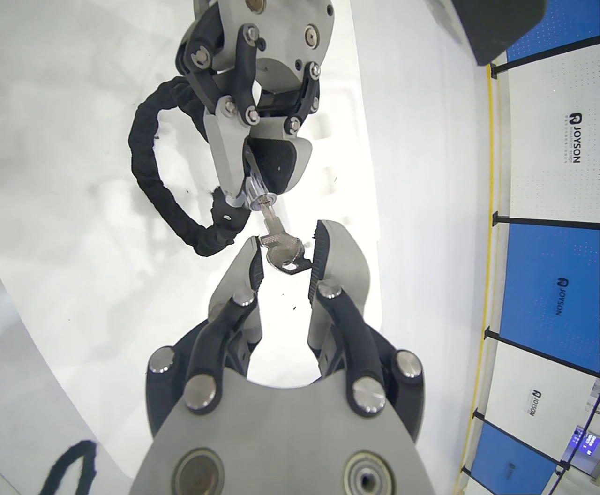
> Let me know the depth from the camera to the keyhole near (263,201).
14.6 cm
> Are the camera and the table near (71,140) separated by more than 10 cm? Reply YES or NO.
YES
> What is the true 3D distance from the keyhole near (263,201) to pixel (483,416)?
487.8 cm
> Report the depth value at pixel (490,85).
191.2 cm
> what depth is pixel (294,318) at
45.1 cm
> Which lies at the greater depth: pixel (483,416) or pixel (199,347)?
pixel (483,416)
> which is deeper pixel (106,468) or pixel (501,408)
pixel (501,408)
